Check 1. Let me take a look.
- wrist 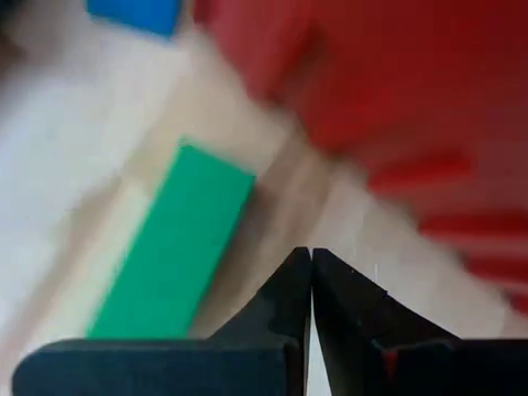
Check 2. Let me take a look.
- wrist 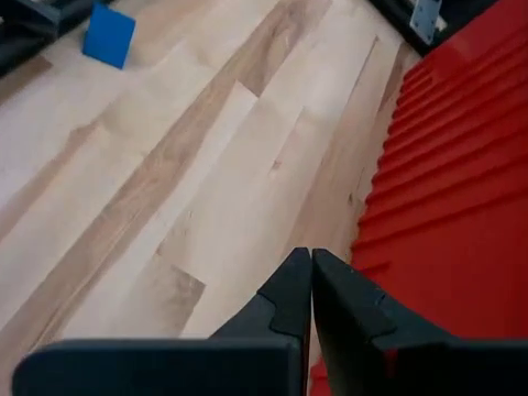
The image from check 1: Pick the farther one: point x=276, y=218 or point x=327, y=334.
point x=276, y=218

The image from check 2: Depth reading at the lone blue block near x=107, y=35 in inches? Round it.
about 11 inches

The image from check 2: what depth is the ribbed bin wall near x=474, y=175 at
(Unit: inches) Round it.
about 10 inches

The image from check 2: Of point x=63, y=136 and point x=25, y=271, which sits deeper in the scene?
point x=63, y=136

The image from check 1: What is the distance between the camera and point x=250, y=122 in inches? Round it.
about 6 inches

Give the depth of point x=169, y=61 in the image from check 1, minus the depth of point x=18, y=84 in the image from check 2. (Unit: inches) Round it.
-5 inches

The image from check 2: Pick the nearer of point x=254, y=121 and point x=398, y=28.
point x=254, y=121

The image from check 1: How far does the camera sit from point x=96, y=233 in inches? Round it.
about 5 inches

